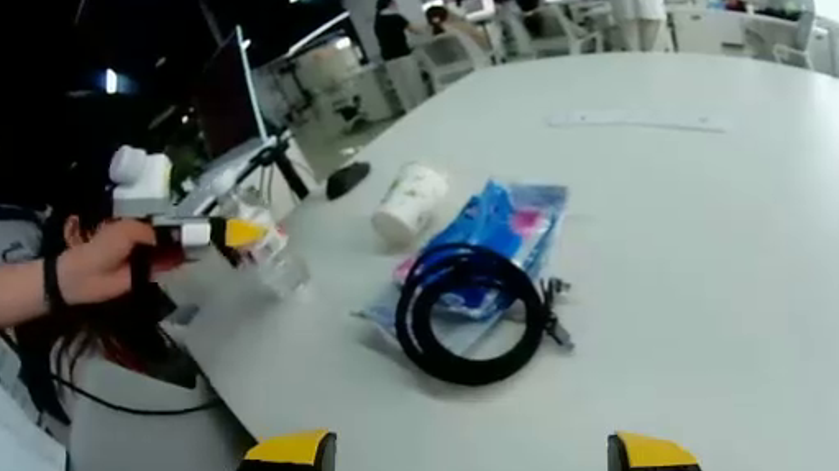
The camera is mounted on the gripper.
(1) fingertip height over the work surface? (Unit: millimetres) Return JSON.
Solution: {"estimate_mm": 88}
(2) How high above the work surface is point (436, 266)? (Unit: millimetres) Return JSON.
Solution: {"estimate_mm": 48}
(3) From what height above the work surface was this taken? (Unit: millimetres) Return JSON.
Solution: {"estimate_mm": 211}
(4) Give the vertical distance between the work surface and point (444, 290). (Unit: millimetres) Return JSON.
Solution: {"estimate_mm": 35}
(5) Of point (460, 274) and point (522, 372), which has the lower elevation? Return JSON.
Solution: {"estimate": "point (522, 372)"}
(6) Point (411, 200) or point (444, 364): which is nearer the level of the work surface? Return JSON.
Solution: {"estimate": "point (444, 364)"}
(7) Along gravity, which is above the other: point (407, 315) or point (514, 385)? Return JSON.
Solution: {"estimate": "point (407, 315)"}
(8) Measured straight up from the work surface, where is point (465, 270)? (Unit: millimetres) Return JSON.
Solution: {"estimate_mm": 40}
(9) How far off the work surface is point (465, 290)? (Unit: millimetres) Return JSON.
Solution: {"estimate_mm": 24}
